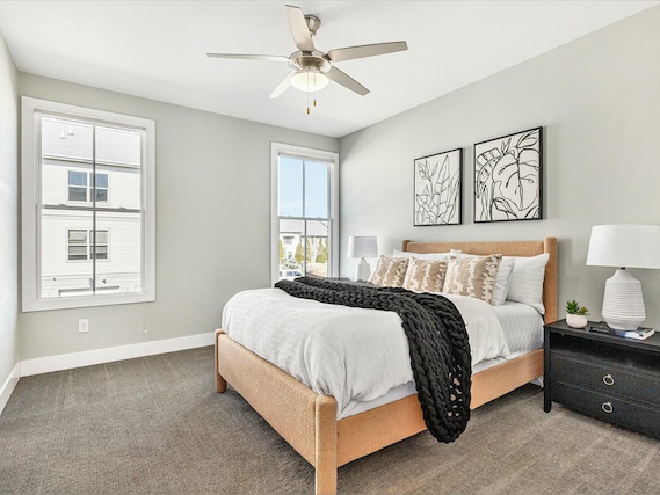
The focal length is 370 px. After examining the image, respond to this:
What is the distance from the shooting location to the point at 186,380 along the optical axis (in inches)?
125

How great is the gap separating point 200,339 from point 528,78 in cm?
419

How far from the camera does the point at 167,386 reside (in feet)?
10.0

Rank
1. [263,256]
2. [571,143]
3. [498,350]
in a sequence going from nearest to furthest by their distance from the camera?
[498,350] < [571,143] < [263,256]

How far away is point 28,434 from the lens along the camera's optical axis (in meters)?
2.31

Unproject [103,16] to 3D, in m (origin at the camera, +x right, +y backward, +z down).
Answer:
(-1.56, -2.57, -1.59)

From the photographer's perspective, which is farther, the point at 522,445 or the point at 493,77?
the point at 493,77

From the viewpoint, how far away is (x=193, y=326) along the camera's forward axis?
425 centimetres

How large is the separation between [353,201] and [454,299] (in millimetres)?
2886

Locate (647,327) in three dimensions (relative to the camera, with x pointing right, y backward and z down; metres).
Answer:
(2.14, -2.49, 0.54)

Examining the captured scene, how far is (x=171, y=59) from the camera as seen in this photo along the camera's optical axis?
313cm

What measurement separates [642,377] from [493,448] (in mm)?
966

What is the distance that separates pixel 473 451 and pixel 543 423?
0.66 m

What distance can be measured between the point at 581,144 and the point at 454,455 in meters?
2.42

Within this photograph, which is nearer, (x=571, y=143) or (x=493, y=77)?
(x=571, y=143)

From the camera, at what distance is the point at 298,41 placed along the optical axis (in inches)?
89.7

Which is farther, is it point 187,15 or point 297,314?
point 187,15

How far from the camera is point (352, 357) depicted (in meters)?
1.75

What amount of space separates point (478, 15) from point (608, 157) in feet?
4.51

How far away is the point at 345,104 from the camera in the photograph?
13.5 feet

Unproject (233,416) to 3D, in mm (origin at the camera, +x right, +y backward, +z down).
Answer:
(-651, -2511, 1146)

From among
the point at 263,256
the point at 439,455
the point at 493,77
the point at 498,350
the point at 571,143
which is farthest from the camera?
the point at 263,256

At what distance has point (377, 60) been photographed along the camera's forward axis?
3161 mm
